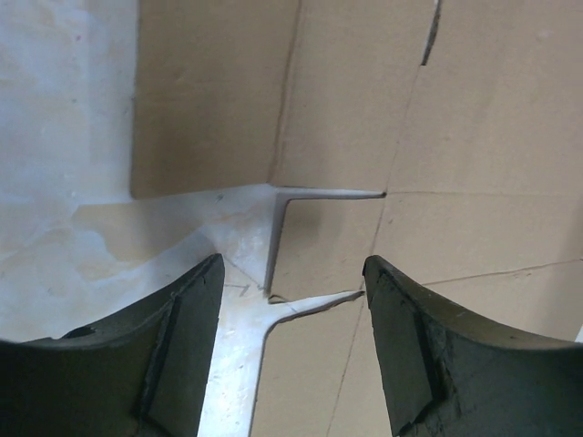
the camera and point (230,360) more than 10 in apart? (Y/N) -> N.
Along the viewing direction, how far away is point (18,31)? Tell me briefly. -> Point (18,31) is at a depth of 9.7 cm.
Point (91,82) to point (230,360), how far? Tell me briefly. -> Straight-line distance, point (91,82) to point (230,360): 13.6 cm.
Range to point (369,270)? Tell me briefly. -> The depth of point (369,270) is 14.6 cm.
